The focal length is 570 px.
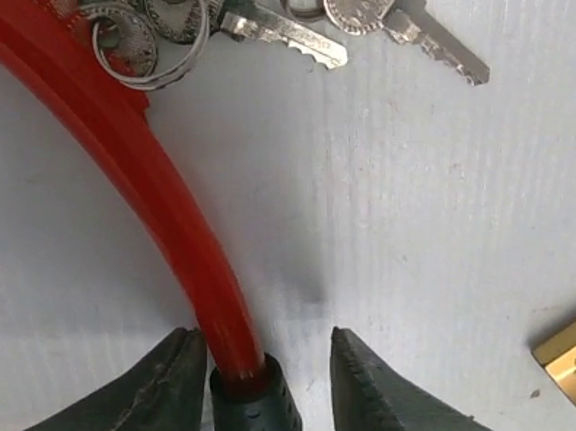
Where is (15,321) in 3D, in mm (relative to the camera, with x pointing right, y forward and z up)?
(-69, 140, -27)

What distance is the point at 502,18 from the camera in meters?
0.127

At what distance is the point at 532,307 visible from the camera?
6.65 inches

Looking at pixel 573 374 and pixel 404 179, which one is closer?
pixel 404 179

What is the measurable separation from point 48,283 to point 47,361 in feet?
0.085

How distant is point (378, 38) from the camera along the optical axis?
124 millimetres

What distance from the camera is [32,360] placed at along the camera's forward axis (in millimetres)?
147

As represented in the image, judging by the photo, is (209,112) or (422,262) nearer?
(209,112)

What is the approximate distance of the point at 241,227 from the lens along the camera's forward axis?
139 mm

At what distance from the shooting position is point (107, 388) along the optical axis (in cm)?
9.6

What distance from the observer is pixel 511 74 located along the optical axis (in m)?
0.133

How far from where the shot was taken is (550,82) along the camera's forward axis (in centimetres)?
13.6

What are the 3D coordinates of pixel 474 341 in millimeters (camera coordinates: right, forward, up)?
(56, 171, -38)

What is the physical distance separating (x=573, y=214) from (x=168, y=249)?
0.351ft

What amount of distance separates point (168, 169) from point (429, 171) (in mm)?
63

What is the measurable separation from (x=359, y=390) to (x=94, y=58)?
0.079m
